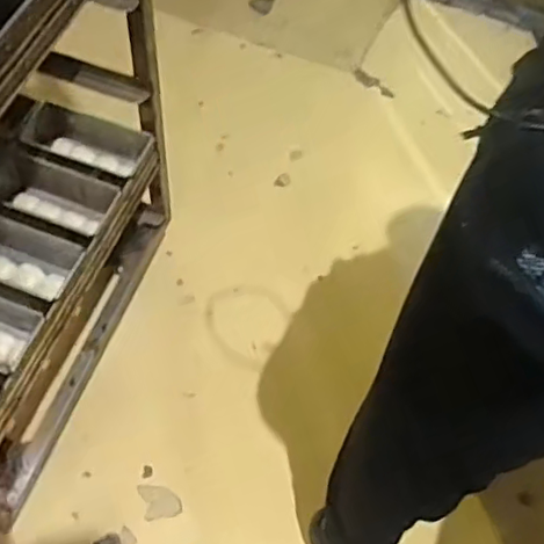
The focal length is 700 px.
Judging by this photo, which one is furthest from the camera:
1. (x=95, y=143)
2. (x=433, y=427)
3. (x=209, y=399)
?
(x=209, y=399)

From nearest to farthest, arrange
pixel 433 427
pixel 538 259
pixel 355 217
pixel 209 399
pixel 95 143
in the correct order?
1. pixel 538 259
2. pixel 433 427
3. pixel 95 143
4. pixel 209 399
5. pixel 355 217

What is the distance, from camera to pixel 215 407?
1.41 meters

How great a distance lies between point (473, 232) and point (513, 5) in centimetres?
166.4

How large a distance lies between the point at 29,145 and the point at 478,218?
0.83 metres

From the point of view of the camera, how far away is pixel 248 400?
1.42 m

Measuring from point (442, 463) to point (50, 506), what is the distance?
2.690 ft

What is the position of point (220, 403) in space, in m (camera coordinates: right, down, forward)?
(-0.103, 0.265, 1.413)

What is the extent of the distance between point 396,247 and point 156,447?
0.70 m

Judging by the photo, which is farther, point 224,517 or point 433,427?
point 224,517

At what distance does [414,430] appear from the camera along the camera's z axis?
2.584ft

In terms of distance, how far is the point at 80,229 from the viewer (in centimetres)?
114.5

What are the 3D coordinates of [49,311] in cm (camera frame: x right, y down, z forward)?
(-32.9, 5.8, 102.1)

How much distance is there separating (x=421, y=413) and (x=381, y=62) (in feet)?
4.67

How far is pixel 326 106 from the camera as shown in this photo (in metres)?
1.76

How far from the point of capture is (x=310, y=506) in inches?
52.41

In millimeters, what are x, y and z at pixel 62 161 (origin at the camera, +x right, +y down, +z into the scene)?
(-354, -186, 1166)

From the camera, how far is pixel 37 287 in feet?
3.59

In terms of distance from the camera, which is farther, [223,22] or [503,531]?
[223,22]

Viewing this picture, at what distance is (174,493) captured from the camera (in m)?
1.32

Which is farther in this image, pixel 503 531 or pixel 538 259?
pixel 503 531

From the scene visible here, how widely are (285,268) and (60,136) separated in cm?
58.5

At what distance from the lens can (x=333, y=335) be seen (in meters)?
1.47
